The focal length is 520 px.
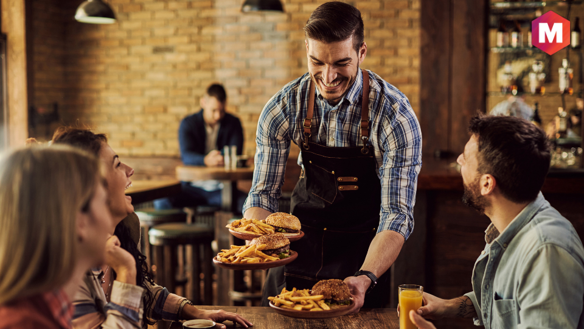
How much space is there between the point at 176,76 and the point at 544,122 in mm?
4178

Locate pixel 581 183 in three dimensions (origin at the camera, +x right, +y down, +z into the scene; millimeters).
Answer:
(1716, 114, 3094)

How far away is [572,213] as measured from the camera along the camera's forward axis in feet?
10.4

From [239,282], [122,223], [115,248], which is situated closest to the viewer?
[115,248]

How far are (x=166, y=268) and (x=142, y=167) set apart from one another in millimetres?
2980

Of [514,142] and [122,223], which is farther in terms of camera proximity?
[122,223]

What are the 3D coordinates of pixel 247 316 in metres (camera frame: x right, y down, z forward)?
(-0.14, 0.49, 1.67)

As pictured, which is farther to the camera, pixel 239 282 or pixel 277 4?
pixel 277 4

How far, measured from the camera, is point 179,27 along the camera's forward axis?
6387 millimetres

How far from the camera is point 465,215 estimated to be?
3234 mm

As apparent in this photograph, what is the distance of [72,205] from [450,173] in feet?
8.94

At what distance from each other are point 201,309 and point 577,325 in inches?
41.8

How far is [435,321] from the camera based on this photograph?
10.8 ft

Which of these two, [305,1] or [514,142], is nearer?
[514,142]

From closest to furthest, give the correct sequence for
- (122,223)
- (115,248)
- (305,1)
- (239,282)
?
1. (115,248)
2. (122,223)
3. (239,282)
4. (305,1)

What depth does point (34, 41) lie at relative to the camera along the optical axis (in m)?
6.30

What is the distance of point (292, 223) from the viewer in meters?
1.82

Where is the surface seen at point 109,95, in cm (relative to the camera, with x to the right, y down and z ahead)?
(-236, -89, 672)

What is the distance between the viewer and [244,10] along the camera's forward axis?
185 inches

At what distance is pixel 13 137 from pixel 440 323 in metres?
5.32

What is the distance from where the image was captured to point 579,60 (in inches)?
165

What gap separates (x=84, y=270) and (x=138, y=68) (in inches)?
234

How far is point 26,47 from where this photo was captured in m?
6.11
